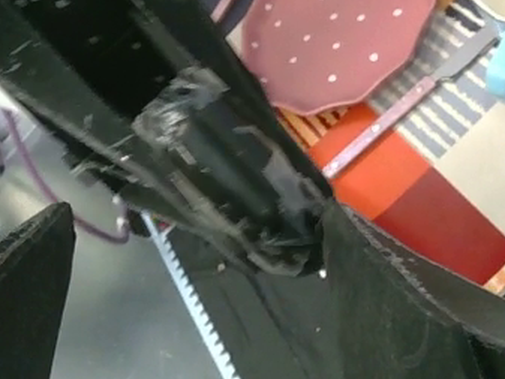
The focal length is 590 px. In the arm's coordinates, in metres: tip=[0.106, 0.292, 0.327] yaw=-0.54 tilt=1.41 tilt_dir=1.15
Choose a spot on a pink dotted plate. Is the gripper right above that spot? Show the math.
Pink dotted plate: pixel (337, 18)
Where the gripper would land: (222, 226)
Gap right in the picture ≈ -0.073 m, ignoring height (the point only appears right of the landing spot because of the viewpoint)
Gap up in the picture ≈ 0.301 m
Picture right, in the arm's axes = (cos(yaw), sin(yaw)) = (cos(-0.54), sin(-0.54)) = (0.858, -0.514)
Picture up, in the arm's axes = (-sin(yaw), cos(yaw)) = (0.514, 0.858)
Move = gap right * picture right + gap up * picture up = -0.073 * (0.858, -0.514) + 0.301 * (0.514, 0.858) = (0.092, 0.296) m
New position = tip + move = (0.106, 0.292) + (0.092, 0.296) = (0.198, 0.588) m
Distance to move = sqrt(0.092^2 + 0.296^2) = 0.310 m
Lined up (within 0.02 m)? 0.310 >= 0.02, so no
